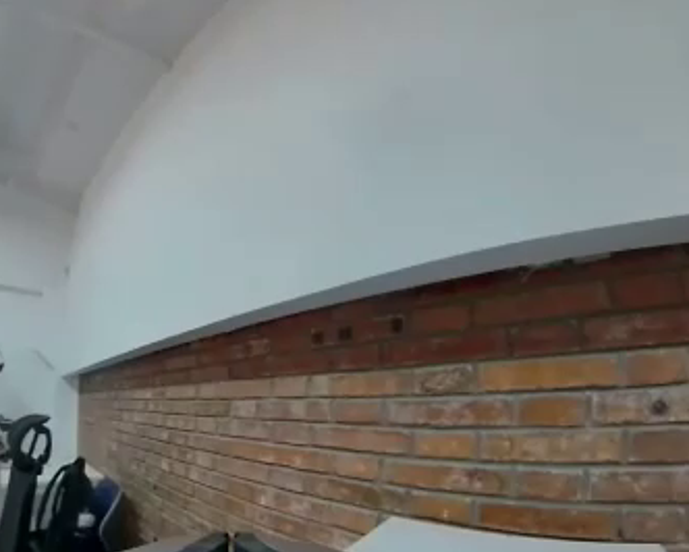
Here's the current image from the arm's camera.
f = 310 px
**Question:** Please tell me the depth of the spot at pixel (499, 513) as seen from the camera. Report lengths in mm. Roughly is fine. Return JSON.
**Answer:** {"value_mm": 445}

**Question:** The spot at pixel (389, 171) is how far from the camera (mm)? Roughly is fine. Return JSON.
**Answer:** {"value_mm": 626}

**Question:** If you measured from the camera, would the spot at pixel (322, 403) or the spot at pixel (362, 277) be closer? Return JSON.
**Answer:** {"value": "spot at pixel (362, 277)"}

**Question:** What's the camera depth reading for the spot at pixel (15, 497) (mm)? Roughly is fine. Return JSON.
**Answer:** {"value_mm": 442}

